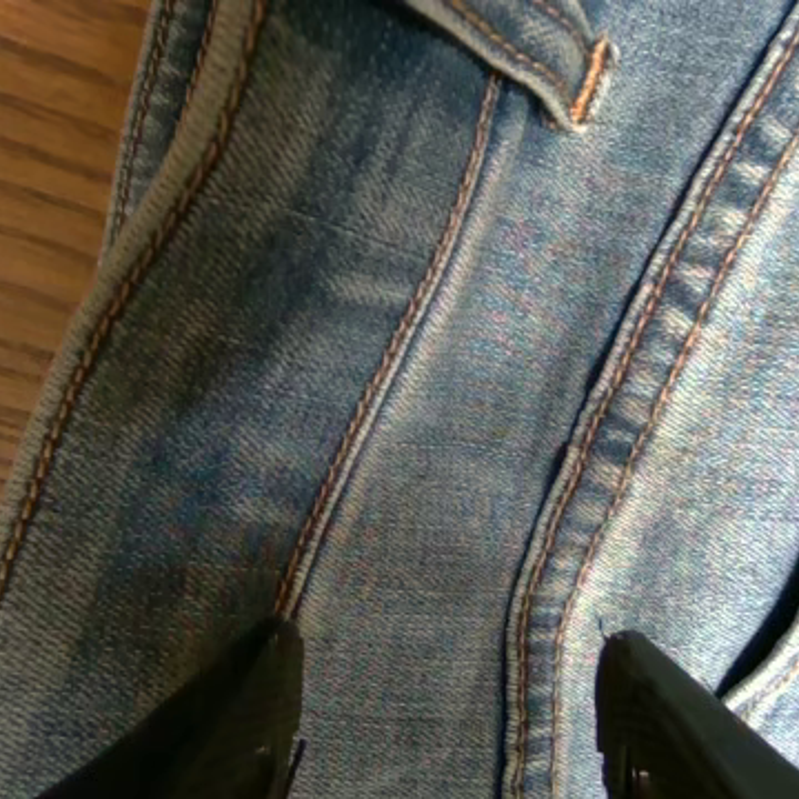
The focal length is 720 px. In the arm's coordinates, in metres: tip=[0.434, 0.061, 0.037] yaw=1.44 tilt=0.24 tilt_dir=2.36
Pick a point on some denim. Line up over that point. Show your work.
Denim: at (618, 322)
Going straight down, the gripper lands at: (429, 572)
Offset right in the image ≈ 0.029 m
Offset up in the image ≈ 0.040 m
Image right, in the arm's axes = (cos(yaw), sin(yaw)) = (cos(1.44), sin(1.44)) = (0.130, 0.991)
Image up, in the arm's axes = (-sin(yaw), cos(yaw)) = (-0.991, 0.130)
Move = offset right · image right + offset up · image up = 0.029 · (0.130, 0.991) + 0.040 · (-0.991, 0.130) = (-0.036, 0.034) m
New position = tip + move = (0.434, 0.061) + (-0.036, 0.034) = (0.398, 0.095) m
Length of the move = √((-0.036)² + 0.034²) = 0.050 m
Lined up before moving (within 0.02 m)? 0.050 ≥ 0.02, so no
